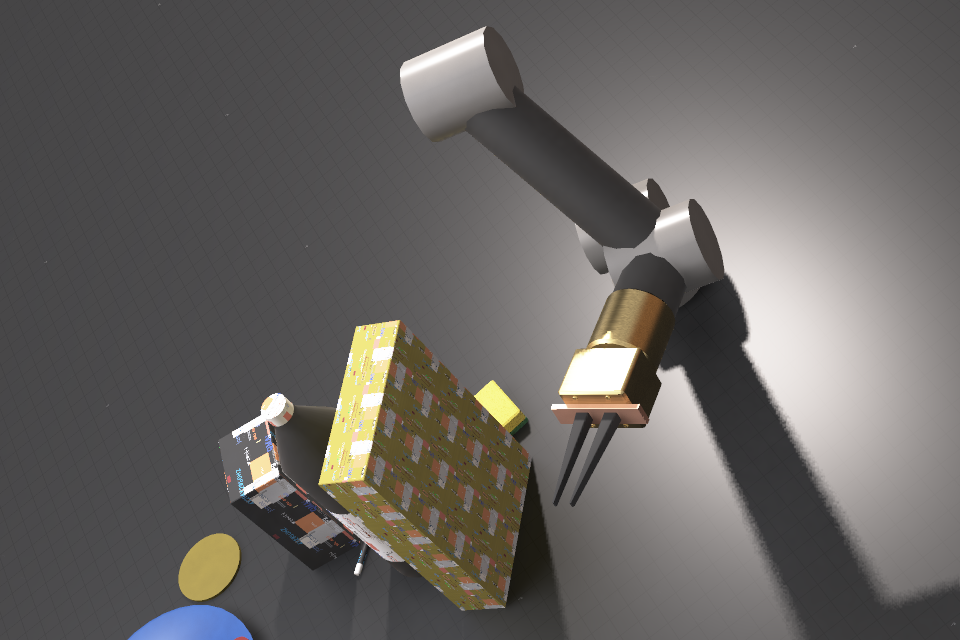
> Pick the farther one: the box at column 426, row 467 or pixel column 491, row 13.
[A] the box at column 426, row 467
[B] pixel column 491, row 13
[B] pixel column 491, row 13
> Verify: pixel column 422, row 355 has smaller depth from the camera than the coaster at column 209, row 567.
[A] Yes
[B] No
[A] Yes
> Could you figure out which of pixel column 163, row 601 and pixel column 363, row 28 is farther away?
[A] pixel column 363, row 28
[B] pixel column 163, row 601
[A] pixel column 363, row 28
